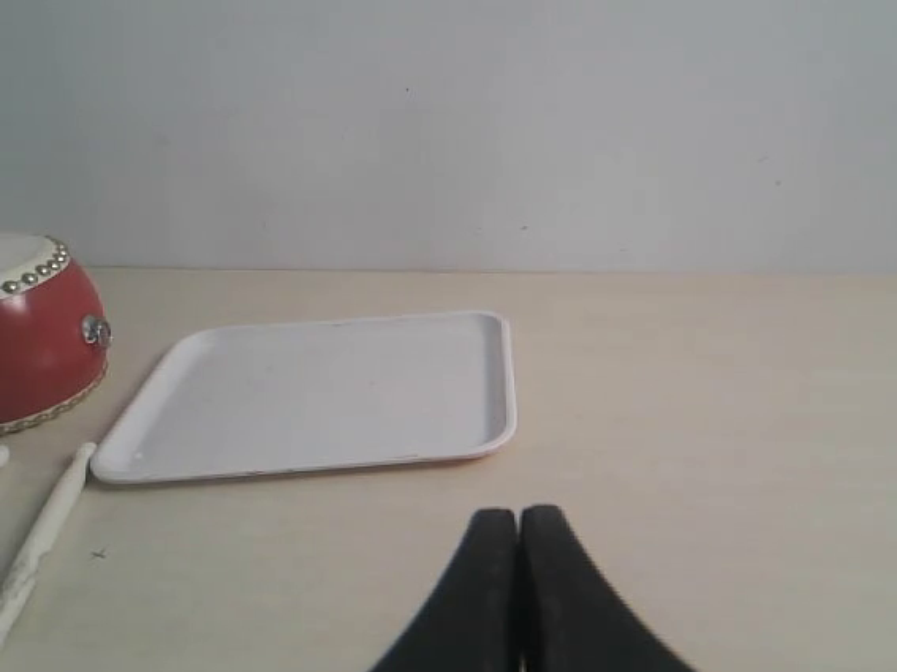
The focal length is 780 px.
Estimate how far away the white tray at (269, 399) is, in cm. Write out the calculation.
Actual size ≈ 26.4 cm
Edge pixels: (127, 409), (511, 380)
Apparent size = √((511 - 127)² + (409 - 380)²) = 385 px
Distance from the camera = focal length · actual size / apparent size = 780 · 26.4 / 385 = 53.5 cm
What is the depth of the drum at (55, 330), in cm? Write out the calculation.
Actual size ≈ 12.2 cm
Edge pixels: (55, 241), (55, 416)
Apparent size = 416 - 241 = 175 px
Distance from the camera = focal length · actual size / apparent size = 780 · 12.2 / 175 = 54.4 cm
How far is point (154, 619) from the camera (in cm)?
38.3
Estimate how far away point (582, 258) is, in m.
0.709
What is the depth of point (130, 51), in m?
0.683
